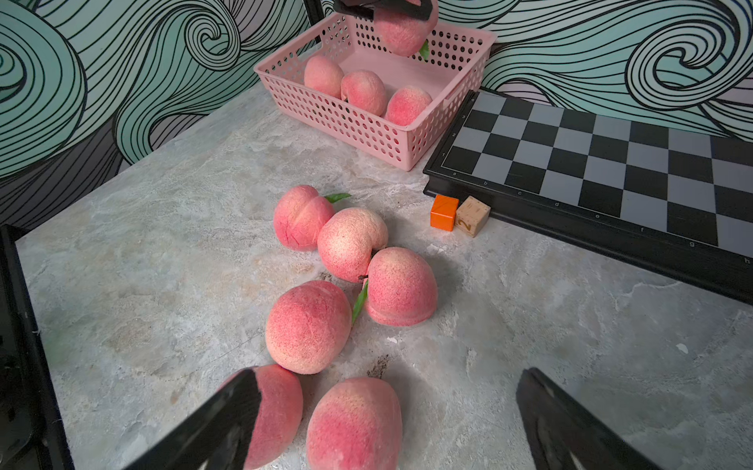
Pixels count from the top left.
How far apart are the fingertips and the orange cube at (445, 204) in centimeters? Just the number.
26
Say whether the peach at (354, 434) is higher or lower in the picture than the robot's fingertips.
Lower
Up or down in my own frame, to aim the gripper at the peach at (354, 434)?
down
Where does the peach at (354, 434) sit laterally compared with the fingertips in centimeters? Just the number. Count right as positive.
-2
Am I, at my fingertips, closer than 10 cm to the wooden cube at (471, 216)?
No
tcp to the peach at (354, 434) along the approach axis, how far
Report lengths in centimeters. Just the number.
5
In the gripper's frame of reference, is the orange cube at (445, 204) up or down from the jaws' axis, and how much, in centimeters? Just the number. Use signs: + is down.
3
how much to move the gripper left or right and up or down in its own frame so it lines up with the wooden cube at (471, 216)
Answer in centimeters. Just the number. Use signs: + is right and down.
(10, 4)
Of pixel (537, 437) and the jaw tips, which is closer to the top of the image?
The jaw tips
